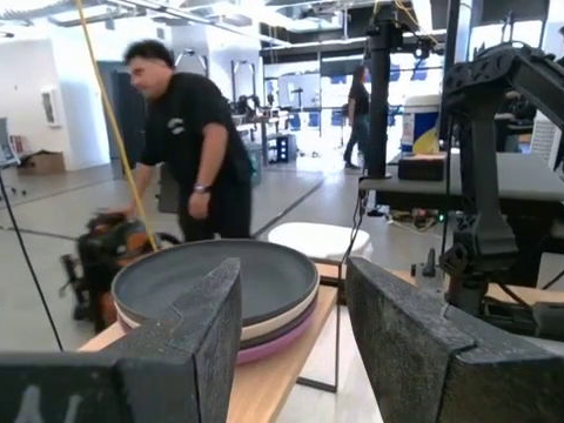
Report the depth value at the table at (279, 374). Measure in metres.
0.324
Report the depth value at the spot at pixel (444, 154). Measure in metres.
1.053
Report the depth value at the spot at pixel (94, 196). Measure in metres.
4.782
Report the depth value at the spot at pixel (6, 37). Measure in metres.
5.070
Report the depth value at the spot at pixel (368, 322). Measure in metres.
0.089
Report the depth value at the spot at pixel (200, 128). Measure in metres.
1.439
